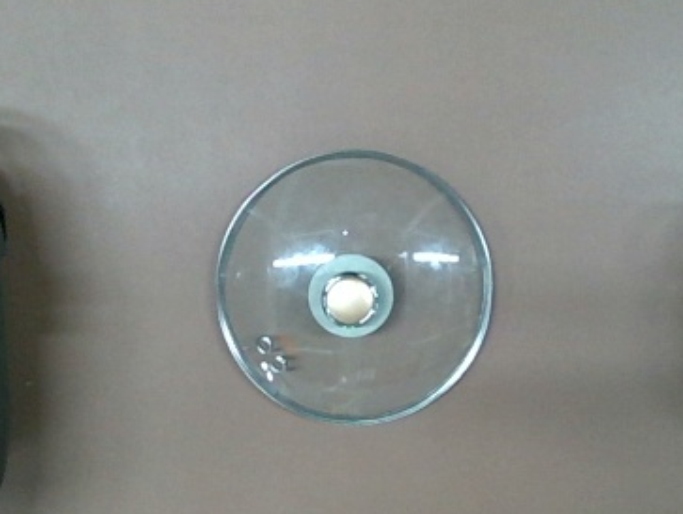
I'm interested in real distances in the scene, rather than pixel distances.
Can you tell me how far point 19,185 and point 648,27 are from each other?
55.8cm

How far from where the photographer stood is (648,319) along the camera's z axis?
63.6cm

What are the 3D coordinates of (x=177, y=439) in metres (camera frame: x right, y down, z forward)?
(-0.150, 0.167, 0.656)

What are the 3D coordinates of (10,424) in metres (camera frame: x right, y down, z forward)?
(-0.296, 0.150, 0.636)

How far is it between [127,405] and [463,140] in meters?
0.382

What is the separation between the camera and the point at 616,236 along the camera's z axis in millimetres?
633

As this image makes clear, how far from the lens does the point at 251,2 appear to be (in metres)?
0.630

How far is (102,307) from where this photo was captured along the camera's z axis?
2.131 feet

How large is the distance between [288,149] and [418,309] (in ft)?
0.588

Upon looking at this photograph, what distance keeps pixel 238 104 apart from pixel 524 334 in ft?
1.047

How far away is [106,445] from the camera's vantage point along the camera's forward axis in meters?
0.658

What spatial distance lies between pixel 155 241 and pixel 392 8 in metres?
0.287

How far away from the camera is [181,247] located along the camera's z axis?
0.645 meters

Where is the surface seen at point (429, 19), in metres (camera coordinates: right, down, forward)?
(0.074, -0.200, 0.626)

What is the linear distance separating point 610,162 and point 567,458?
0.261 m

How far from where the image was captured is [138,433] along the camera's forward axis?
65.7cm

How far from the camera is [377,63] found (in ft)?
2.065

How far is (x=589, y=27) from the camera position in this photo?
0.622 metres
